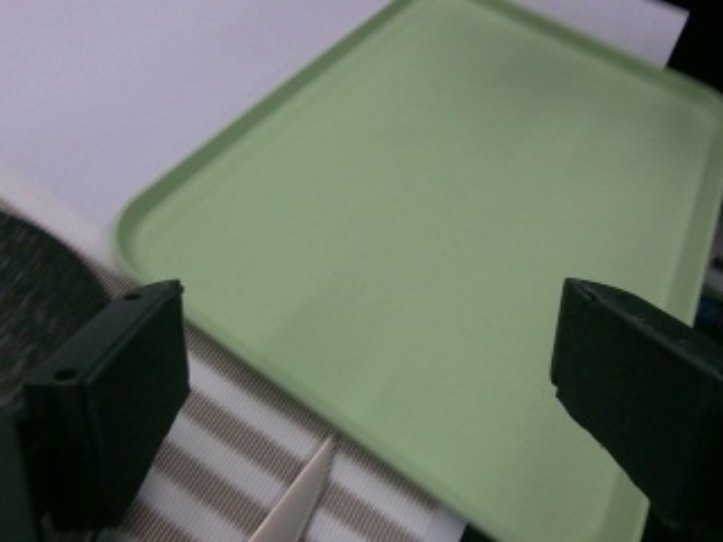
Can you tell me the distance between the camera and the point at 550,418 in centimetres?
22.9

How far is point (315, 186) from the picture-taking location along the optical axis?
0.922 feet

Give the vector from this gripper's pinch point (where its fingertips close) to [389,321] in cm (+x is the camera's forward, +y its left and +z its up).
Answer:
(12.8, -1.0, -1.8)

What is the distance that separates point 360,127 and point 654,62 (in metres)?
0.294

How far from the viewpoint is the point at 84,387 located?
0.200 feet

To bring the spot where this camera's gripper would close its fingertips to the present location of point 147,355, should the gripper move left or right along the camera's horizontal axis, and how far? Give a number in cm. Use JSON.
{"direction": "left", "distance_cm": 3.8}

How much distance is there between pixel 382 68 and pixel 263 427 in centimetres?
27.1

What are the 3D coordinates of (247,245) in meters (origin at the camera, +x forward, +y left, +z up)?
(0.249, 0.059, 0.013)

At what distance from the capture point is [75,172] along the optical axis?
257 millimetres

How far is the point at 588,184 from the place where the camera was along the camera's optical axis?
1.078 feet

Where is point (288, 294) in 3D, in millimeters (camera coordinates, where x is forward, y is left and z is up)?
(238, 36, -12)

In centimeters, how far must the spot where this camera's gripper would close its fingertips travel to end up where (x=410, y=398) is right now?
12.0

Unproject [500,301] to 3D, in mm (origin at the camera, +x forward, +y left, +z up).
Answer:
(260, -72, -16)

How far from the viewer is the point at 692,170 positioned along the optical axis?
0.357m

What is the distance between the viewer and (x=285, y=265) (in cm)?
24.7

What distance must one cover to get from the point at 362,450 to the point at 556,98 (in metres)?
0.308

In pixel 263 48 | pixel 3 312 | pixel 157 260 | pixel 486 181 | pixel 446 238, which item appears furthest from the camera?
pixel 263 48

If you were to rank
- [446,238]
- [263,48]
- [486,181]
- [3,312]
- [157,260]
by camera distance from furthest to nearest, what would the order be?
[263,48], [486,181], [446,238], [157,260], [3,312]

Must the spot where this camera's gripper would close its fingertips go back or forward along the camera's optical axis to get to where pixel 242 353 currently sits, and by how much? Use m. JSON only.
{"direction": "forward", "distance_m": 0.098}

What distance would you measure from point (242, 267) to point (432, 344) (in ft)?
0.329

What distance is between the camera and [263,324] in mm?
226

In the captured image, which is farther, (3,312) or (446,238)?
(446,238)

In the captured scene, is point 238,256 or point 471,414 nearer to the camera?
point 471,414

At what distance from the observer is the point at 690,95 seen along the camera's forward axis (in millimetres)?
402

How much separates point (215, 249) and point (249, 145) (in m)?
0.079

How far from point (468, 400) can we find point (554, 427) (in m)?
0.040
